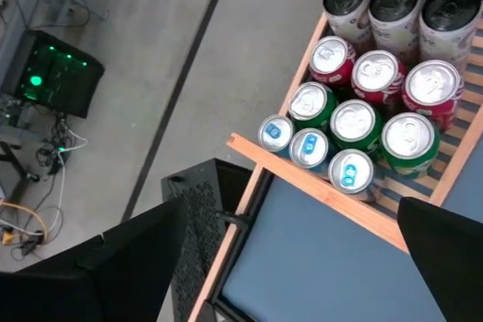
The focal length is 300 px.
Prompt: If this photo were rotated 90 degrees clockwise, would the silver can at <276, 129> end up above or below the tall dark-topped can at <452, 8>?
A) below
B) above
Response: B

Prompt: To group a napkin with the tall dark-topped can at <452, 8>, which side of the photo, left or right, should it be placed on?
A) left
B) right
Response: B

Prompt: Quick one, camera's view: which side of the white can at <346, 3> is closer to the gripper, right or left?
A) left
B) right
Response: A

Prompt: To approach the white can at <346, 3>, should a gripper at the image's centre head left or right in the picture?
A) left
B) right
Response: B

